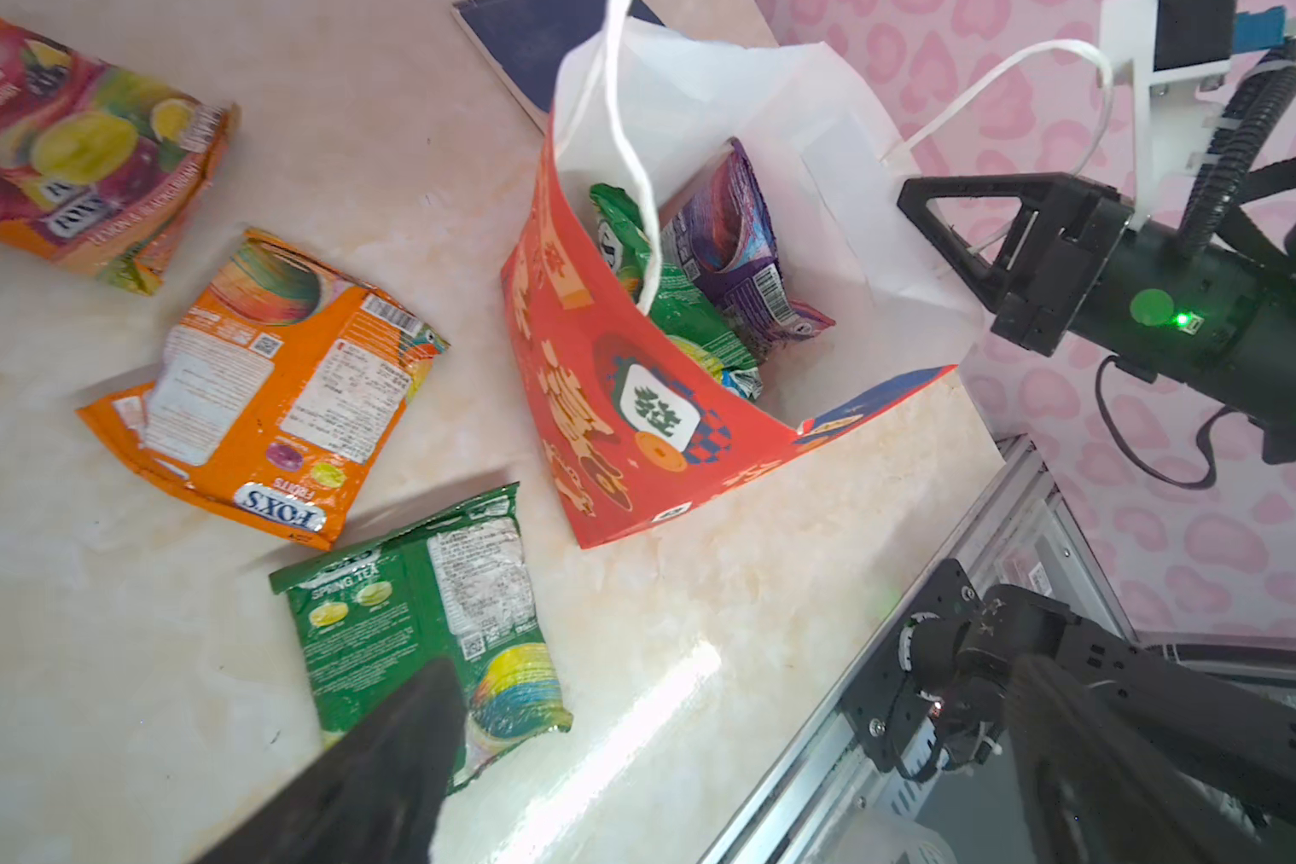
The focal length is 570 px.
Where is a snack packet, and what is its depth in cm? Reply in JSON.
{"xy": [296, 358], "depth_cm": 34.2}
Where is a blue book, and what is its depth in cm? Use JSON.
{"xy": [541, 17], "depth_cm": 52.3}
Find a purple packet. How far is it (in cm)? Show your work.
Pixel: (723, 245)
Edges: (694, 181), (779, 345)
Apparent size = √((779 − 694)² + (345 − 181)²) = 185 px
Actual size ≈ 11.5 cm
Distance from the camera = focal length × actual size ÷ apparent size = 570 × 11.5 ÷ 185 = 35.4 cm
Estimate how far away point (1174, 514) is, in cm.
65.3
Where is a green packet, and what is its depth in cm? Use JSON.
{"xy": [409, 596], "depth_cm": 33.6}
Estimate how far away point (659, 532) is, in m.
0.456
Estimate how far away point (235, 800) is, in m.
0.300
